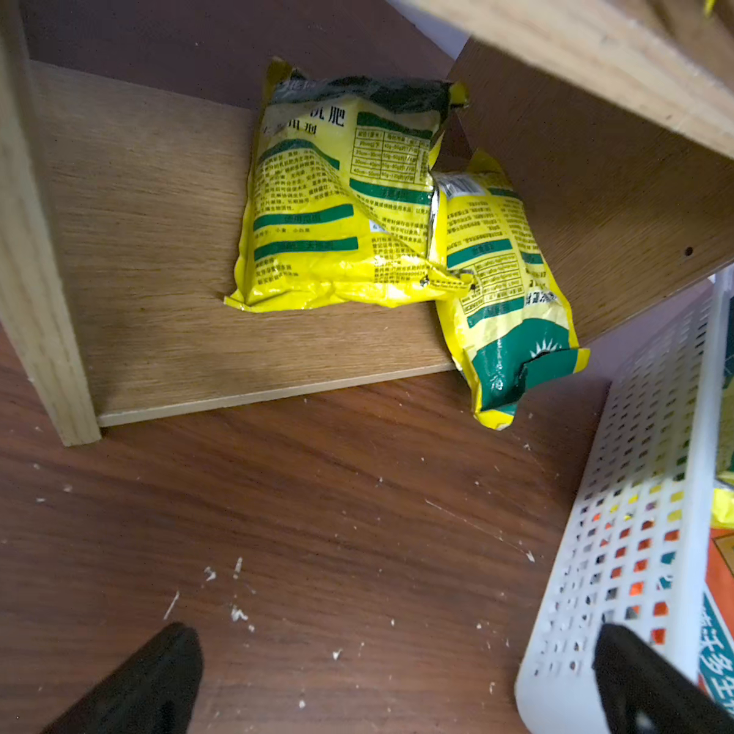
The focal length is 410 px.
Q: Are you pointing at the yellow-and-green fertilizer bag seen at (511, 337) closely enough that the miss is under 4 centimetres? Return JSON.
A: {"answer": false}
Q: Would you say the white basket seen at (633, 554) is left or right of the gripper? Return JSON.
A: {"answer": "right"}
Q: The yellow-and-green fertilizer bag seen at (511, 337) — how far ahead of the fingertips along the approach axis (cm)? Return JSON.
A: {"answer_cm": 15.8}
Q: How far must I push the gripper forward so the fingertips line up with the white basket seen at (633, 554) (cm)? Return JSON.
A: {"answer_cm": 6.8}
